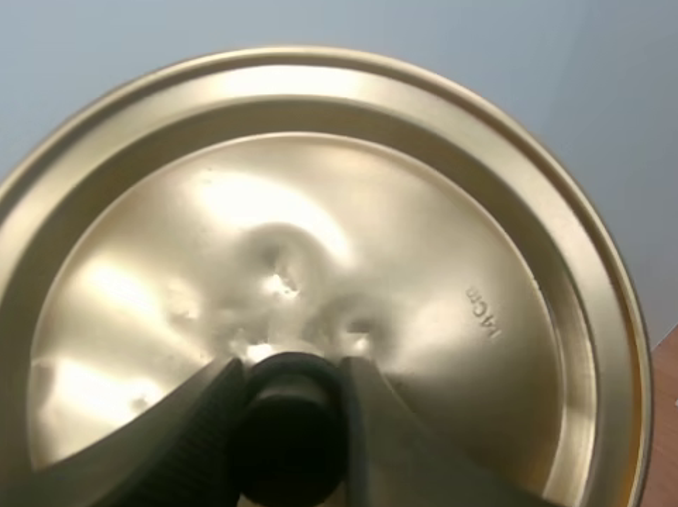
**Question:** From this vantage point, how far off is the spot at [663, 3], in millimeters? Leave out the unit.
**Answer:** 454

**Question:** depth from camera for the lid located at [475, 268]
Report lengths in millimeters. Leave out the unit.
**Answer:** 152

**Question:** Which is closer: the spot at [75, 240], the spot at [635, 249]?
**Answer:** spot at [75, 240]

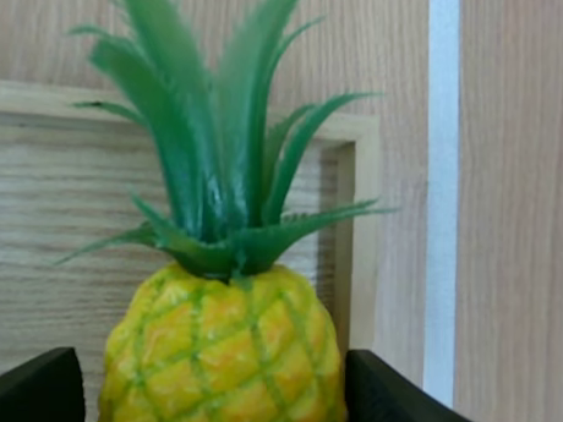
**Question:** From this vantage point, how far off is the pineapple located at [222, 382], in millimeters? Leave out the unit.
**Answer:** 88

**Question:** depth from camera for the spot at [246, 235]
Report lengths in millimeters. Leave out the unit.
**Answer:** 94

**Question:** Which is closer: the spot at [134, 280], the spot at [369, 89]?
**Answer:** spot at [134, 280]

